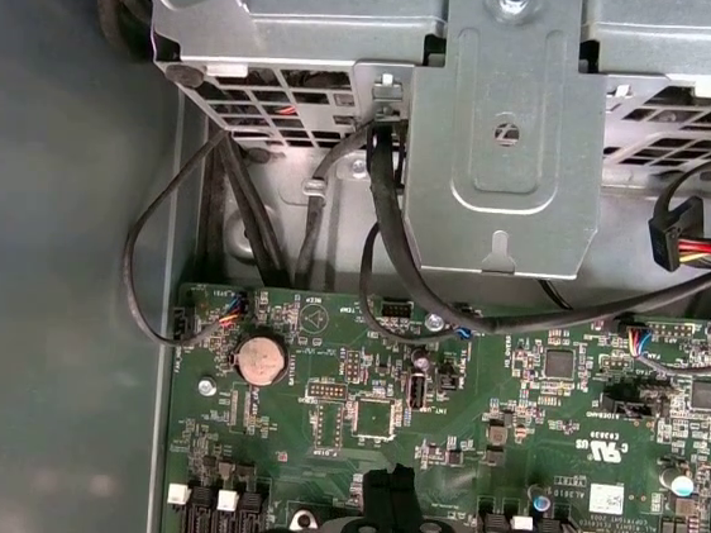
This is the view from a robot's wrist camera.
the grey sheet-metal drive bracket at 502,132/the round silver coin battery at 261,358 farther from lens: The round silver coin battery.
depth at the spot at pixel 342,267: 8.9 inches.
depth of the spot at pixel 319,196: 8.9 inches.
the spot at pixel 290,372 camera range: 8.3 inches.
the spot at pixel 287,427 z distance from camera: 8.3 inches.
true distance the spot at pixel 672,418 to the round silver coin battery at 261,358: 6.6 inches.
